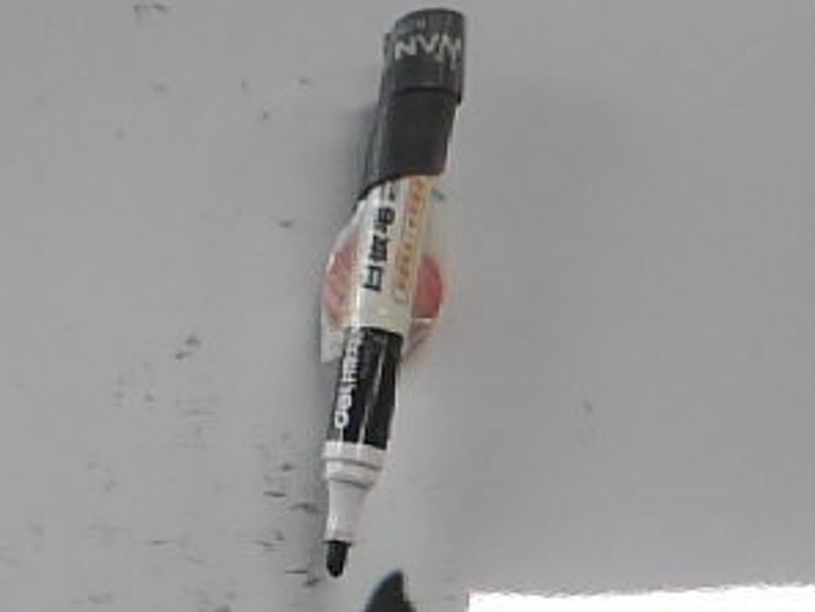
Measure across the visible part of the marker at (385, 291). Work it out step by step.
True span ≈ 14.0 cm
Endpoints: (338, 575), (433, 10)
Span in pixels = √((433 − 338)² + (575 − 10)²) = 573 px
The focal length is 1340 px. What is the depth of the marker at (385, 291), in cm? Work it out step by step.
Distance = focal length × true span ÷ span in pixels = 1340 × 14.0 ÷ 573 = 32.7 cm
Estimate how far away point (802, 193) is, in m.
0.35
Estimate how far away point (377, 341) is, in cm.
31.9
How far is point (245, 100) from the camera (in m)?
0.36
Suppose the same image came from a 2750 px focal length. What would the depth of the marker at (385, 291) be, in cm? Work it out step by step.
Distance = focal length × true span ÷ span in pixels = 2750 × 14.0 ÷ 573 = 67.2 cm
